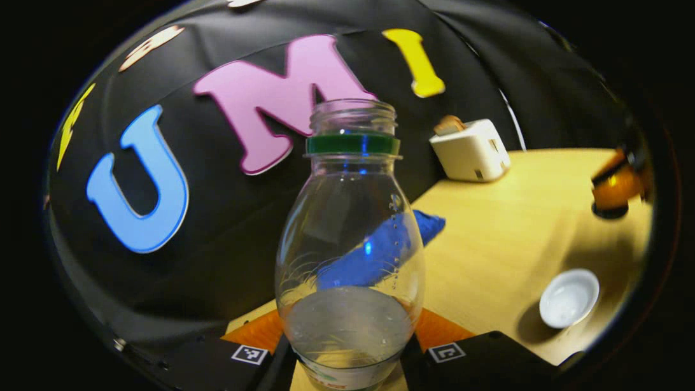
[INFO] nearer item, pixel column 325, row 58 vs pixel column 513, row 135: Pixel column 325, row 58.
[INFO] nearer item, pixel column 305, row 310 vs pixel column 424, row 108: Pixel column 305, row 310.
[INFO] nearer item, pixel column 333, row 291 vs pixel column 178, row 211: Pixel column 333, row 291.
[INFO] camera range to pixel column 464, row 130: 45 cm.
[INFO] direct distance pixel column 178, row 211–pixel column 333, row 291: 42 cm.
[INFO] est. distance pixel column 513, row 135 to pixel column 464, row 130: 25 cm.
